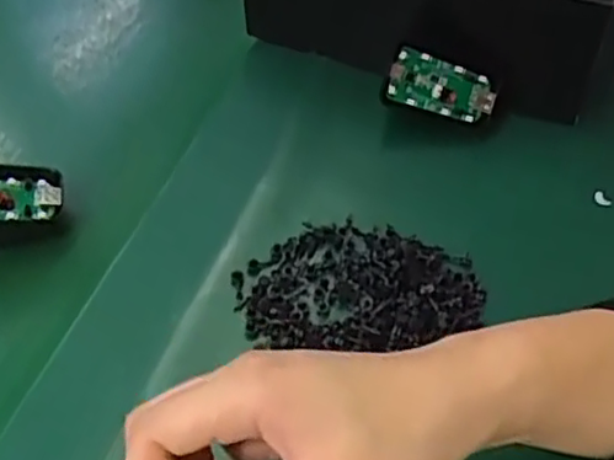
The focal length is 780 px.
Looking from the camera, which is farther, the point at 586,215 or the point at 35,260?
the point at 586,215

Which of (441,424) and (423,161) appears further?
(423,161)

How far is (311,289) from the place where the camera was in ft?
1.32

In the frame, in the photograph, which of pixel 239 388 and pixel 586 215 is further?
pixel 586 215

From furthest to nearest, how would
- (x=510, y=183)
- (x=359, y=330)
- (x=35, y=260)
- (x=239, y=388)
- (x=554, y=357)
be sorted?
1. (x=510, y=183)
2. (x=35, y=260)
3. (x=359, y=330)
4. (x=554, y=357)
5. (x=239, y=388)

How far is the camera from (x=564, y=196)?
485 millimetres

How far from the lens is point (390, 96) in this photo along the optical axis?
0.47 metres

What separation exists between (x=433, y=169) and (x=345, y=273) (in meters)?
0.11

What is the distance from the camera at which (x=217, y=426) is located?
253mm

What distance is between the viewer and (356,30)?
49.6cm

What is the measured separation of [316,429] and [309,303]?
0.15 meters

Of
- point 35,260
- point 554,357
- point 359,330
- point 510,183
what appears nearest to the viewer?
point 554,357

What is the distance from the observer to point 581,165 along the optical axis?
48.4cm

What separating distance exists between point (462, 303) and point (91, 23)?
350mm

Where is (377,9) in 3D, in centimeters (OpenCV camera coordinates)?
(4.3, -13.4, 47.5)

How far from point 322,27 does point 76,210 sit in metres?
0.19

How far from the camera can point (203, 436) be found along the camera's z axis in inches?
10.01

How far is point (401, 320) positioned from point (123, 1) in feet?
1.12

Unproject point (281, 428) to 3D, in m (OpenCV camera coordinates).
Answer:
(-0.008, 0.064, 0.251)

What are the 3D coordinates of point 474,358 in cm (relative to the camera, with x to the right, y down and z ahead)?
(5.8, 4.5, 27.1)

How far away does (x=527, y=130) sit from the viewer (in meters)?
0.48

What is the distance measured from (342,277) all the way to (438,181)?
0.377 ft

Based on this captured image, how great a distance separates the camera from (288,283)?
40.4 centimetres
